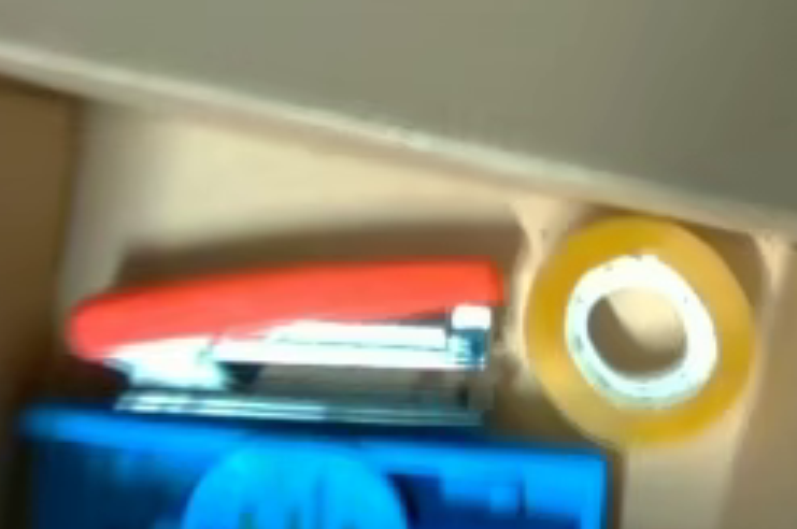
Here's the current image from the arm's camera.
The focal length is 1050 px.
Question: Reading the picture like a line of English text, which of the yellow tape roll or the red stapler would you reach first?
Answer: the red stapler

Question: Approaching the yellow tape roll to sweep it apart from the red stapler: come at it from the right or left, in camera terms?
Answer: left

